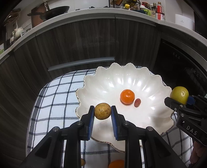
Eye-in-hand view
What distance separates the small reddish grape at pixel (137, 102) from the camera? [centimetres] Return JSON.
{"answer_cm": 22.2}
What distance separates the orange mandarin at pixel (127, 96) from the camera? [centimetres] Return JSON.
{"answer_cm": 22.0}
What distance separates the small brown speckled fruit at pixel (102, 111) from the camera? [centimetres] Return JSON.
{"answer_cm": 10.8}
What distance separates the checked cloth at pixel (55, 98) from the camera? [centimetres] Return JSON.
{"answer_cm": 26.8}
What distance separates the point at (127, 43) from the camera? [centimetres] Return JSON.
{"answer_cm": 51.8}
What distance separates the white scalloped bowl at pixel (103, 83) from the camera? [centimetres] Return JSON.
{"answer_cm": 28.1}
